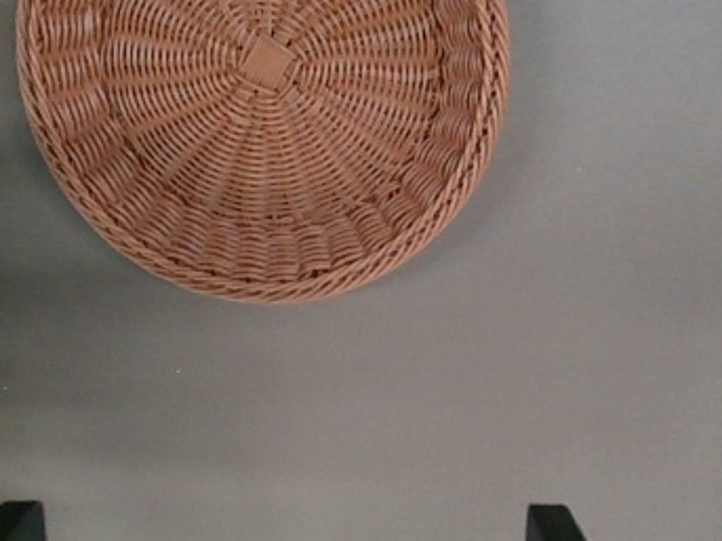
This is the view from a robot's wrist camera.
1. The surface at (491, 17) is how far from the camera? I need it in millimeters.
about 463 mm
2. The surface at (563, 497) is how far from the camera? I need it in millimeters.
about 629 mm
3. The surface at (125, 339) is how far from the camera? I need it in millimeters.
about 599 mm
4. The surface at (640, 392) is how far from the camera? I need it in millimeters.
about 597 mm
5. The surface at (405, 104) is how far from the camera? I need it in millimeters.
about 522 mm
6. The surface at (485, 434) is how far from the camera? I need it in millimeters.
about 614 mm
